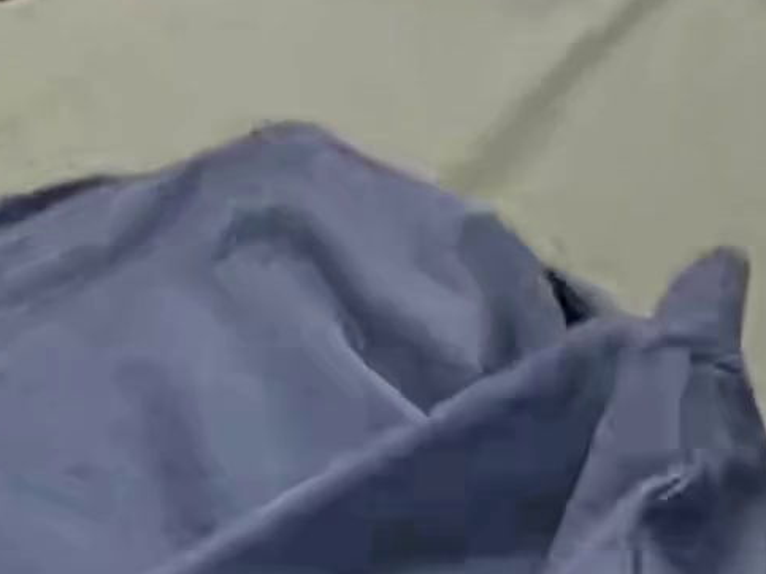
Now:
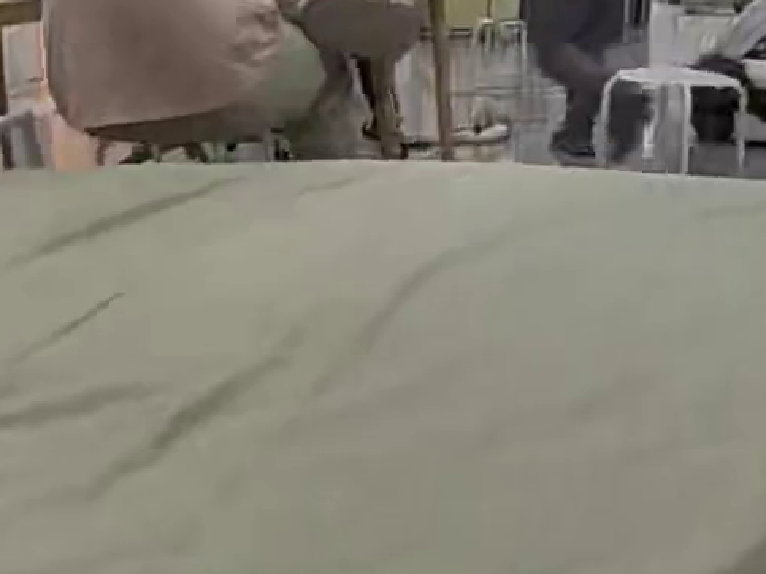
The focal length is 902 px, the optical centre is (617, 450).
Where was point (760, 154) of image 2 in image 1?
out of view
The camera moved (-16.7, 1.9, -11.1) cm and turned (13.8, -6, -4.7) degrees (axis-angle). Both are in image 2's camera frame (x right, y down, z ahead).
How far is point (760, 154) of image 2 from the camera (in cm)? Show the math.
In image 1: out of view, so can't triangulate
Estimated depth ≈ 349.2 cm
